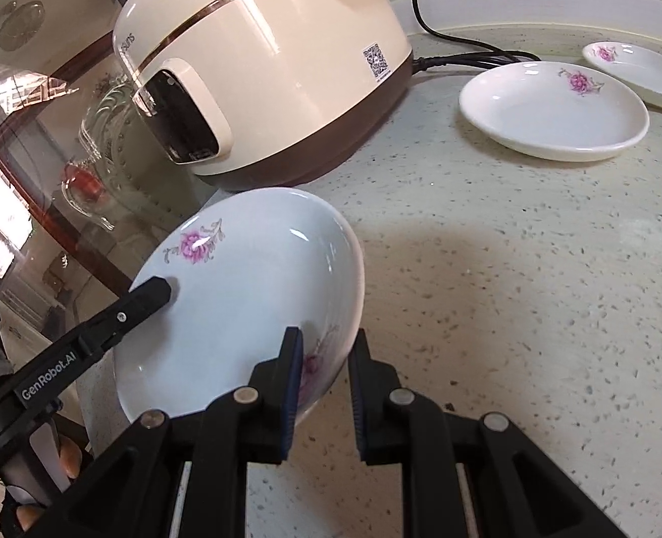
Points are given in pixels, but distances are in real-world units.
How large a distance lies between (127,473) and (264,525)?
7.7 cm

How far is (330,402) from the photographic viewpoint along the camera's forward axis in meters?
0.124

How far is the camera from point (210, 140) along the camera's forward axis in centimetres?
19.8

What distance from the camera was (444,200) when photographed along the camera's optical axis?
165 mm

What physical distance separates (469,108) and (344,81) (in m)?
0.096

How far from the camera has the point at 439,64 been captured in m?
0.269

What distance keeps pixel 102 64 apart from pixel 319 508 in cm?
57.7

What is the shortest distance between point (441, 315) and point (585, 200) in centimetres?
10.3

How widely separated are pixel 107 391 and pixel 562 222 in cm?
36.1

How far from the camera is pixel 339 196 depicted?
208 mm

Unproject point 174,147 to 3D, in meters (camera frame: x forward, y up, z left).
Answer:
(0.222, 0.100, 0.130)

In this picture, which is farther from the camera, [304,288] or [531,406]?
[304,288]

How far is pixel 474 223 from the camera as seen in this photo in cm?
14.6

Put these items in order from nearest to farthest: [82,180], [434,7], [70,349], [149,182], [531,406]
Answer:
[531,406] → [70,349] → [434,7] → [82,180] → [149,182]

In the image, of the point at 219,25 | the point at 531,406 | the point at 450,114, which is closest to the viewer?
the point at 531,406

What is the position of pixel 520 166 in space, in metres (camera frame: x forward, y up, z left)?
(0.155, 0.060, -0.114)

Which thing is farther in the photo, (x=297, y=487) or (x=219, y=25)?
(x=219, y=25)

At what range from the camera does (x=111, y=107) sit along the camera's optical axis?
392 mm

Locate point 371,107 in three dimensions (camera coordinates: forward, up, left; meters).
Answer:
(0.213, 0.122, -0.032)

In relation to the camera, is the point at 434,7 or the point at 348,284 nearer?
the point at 348,284

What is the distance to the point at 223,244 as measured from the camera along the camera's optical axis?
0.186 m

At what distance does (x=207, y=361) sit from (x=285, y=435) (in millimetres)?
108

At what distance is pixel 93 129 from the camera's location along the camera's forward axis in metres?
0.376
